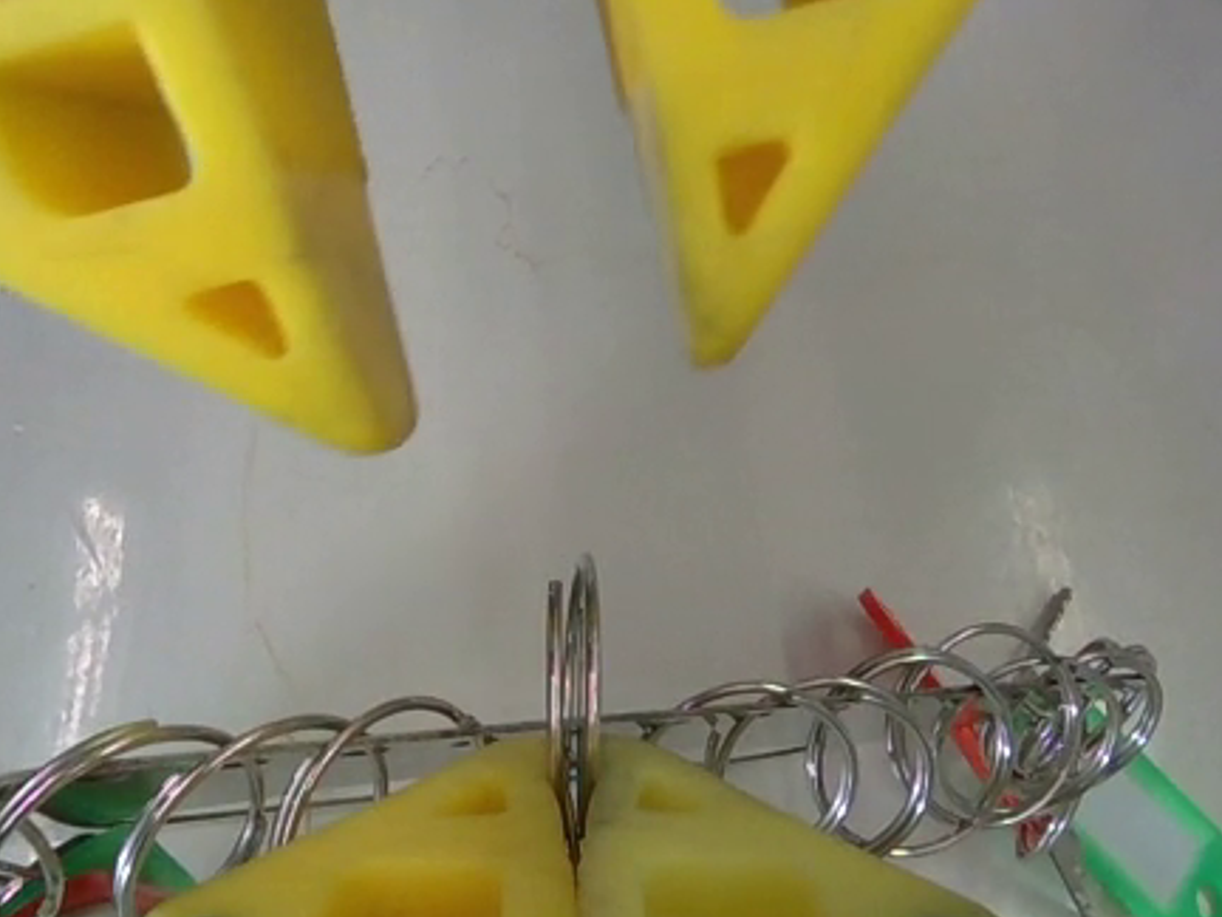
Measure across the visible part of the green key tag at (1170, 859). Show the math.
Actual span: about 2.1 cm
Opposite edges: (1113, 904), (1216, 824)
Apparent span = sqrt((1216 - 1113)^2 + (904 - 824)^2) = 130 px
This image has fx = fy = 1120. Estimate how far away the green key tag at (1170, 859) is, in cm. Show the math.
Depth = focal length * actual span / apparent span = 1120 * 2.1 / 130 = 18.1 cm
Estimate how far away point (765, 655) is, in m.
0.198
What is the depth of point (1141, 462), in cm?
22.2
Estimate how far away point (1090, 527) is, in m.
0.214
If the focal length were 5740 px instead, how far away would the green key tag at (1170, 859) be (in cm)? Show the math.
Depth = focal length * actual span / apparent span = 5740 * 2.1 / 130 = 92.7 cm
